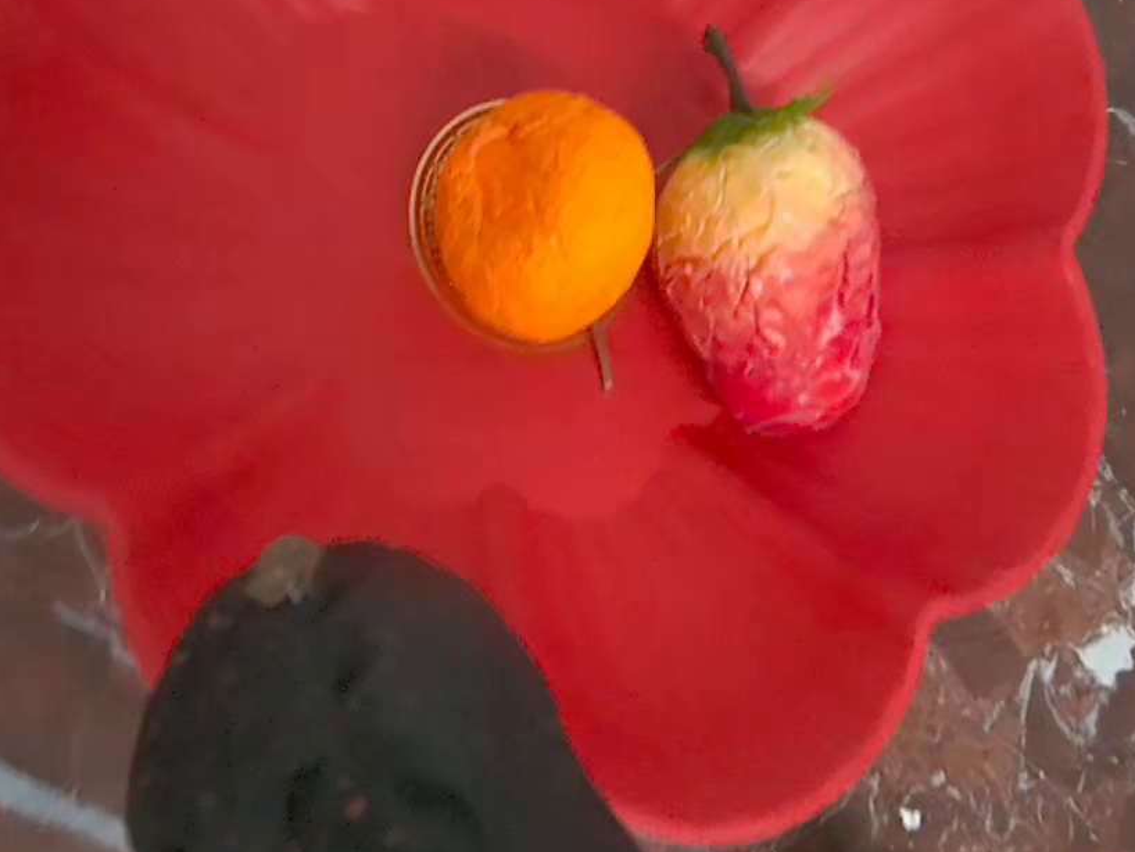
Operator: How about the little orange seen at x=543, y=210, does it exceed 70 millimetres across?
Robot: no
